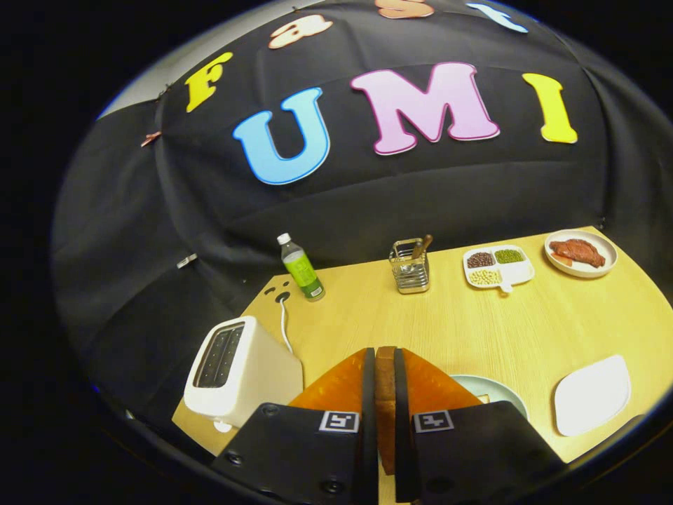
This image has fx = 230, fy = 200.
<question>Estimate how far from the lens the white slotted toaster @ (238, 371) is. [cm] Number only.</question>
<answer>22.9</answer>
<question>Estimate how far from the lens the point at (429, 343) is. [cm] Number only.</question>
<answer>34.8</answer>
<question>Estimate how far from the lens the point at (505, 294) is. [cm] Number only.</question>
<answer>36.4</answer>
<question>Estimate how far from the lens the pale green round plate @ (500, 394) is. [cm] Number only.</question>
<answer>18.3</answer>
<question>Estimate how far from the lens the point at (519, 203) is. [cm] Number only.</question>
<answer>49.5</answer>
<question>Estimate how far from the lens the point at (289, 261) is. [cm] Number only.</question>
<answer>58.1</answer>
